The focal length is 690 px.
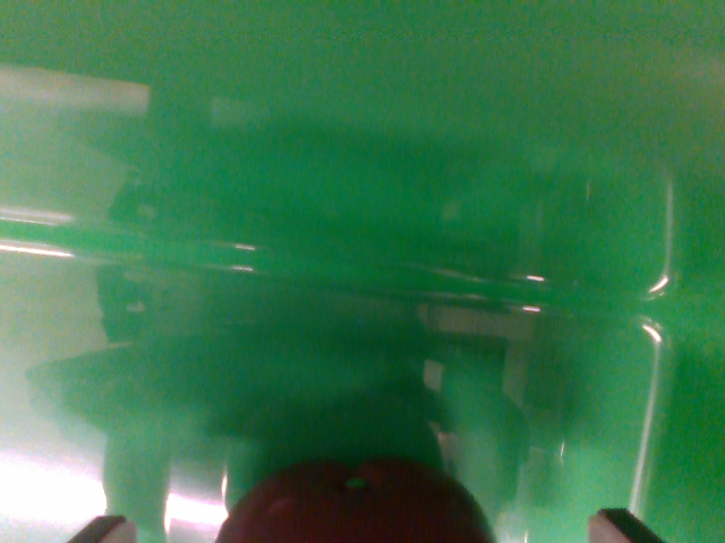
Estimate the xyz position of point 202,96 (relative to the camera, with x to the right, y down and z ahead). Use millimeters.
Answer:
(-33, -36, 138)

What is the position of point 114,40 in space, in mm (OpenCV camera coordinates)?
(-49, -46, 134)

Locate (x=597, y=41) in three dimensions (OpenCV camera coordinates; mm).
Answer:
(48, -50, 147)

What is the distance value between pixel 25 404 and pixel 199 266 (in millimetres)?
44

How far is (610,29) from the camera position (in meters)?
0.147

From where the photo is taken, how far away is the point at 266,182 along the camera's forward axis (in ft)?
0.464

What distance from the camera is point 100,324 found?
0.140 metres

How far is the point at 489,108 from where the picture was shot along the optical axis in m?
0.146

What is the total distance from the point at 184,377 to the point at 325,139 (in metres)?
0.057

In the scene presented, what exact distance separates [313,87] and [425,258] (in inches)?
1.66

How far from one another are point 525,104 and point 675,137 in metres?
0.035

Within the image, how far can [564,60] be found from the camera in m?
0.147

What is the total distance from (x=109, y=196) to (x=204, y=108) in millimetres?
26

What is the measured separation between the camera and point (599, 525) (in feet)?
0.401

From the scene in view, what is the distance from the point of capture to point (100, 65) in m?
0.135

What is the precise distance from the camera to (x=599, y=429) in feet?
0.520

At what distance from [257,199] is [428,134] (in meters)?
0.038

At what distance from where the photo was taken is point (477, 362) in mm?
152
